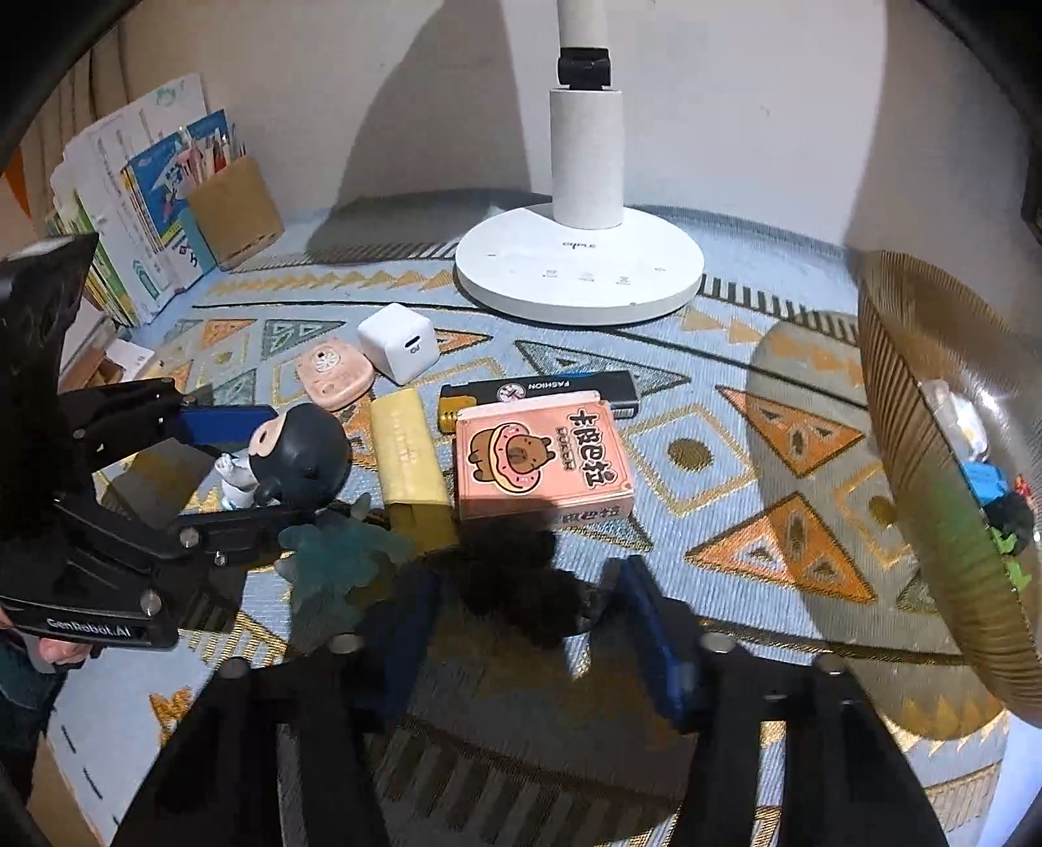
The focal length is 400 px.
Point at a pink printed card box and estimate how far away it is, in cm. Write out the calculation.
Location: (540, 454)
Endpoints: (456, 474), (624, 452)
Span in pixels = sqrt((624 - 456)^2 + (474 - 452)^2) = 169 px
Real span: about 5.5 cm
Depth = focal length * real span / span in pixels = 400 * 5.5 / 169 = 13.0 cm
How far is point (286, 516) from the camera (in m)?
0.120
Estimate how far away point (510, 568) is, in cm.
12.1
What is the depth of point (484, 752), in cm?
9.6
